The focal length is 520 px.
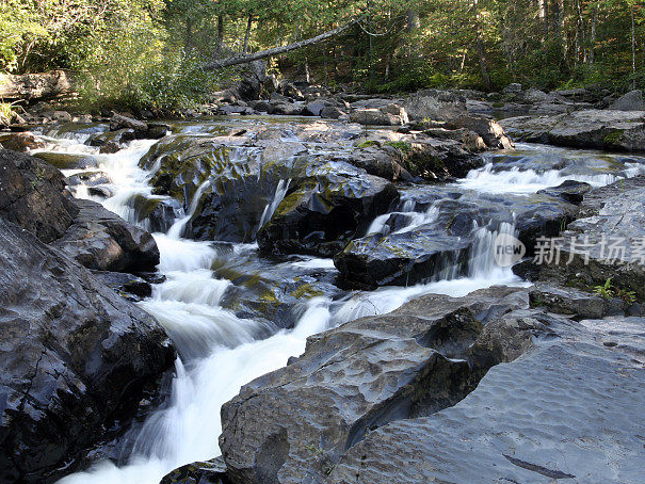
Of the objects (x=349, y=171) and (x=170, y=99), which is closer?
(x=349, y=171)

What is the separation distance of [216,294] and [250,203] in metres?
3.02

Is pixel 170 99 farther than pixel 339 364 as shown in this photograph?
Yes

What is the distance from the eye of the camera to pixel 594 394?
109 inches

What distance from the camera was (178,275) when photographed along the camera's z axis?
8089 mm

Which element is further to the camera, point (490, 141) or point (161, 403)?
point (490, 141)

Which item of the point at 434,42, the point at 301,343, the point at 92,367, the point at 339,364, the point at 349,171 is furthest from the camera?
the point at 434,42

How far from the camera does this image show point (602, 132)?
13.2m

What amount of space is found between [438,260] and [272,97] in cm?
2333

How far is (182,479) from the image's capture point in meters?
3.43

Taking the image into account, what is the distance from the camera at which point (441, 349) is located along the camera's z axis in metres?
3.95

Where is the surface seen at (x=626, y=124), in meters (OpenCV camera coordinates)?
(7.49, -2.90, 13.27)

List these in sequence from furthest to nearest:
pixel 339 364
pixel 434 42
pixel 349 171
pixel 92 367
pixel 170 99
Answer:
pixel 434 42 → pixel 170 99 → pixel 349 171 → pixel 92 367 → pixel 339 364

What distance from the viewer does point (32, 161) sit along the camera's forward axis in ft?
24.1

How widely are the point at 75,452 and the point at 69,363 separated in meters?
0.70

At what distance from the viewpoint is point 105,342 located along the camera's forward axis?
14.6 feet

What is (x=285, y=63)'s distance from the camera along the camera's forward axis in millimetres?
44528

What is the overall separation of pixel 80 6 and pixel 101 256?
1313 centimetres

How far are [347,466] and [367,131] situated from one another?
11.5m

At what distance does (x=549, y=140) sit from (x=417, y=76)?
18.4 metres

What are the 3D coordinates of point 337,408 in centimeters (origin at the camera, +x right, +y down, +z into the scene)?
(8, 95, 298)

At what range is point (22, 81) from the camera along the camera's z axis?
53.0ft

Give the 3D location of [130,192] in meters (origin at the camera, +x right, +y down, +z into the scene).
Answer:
(-3.92, -1.01, 10.58)
